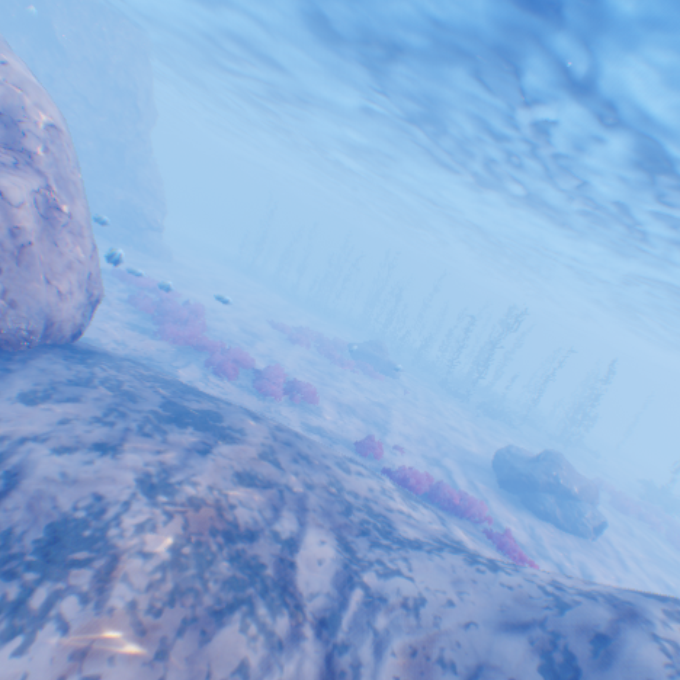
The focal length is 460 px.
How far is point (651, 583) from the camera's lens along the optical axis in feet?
48.9

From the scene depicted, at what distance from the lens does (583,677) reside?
4387 millimetres

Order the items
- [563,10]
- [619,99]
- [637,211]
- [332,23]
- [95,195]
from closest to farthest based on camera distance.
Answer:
[563,10]
[619,99]
[332,23]
[637,211]
[95,195]

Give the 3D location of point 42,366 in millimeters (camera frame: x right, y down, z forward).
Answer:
(-4691, 484, 7803)

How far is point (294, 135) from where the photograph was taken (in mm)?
40555

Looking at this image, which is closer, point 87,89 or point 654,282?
point 654,282

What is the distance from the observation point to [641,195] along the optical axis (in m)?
18.0

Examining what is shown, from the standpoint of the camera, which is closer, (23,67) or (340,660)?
(340,660)

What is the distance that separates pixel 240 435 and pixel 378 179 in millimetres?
36119

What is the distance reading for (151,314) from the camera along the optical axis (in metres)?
19.8

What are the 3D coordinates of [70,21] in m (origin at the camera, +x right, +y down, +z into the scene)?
(-15.80, -18.67, 31.03)

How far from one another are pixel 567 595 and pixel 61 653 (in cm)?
546

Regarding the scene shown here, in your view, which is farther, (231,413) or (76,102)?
(76,102)

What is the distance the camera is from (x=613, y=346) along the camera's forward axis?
74677mm

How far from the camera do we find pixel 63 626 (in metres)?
4.06

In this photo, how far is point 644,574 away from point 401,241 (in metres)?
69.4

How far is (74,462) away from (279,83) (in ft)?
91.3

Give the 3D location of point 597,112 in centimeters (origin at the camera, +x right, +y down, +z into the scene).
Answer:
(794, -687, 1436)

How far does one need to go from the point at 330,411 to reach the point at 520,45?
13.0 metres

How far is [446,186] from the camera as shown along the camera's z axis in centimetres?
3151

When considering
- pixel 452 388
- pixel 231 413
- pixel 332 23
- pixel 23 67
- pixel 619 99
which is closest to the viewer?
pixel 231 413

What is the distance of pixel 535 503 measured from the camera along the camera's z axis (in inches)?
661

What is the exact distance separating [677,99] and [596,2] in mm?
3575
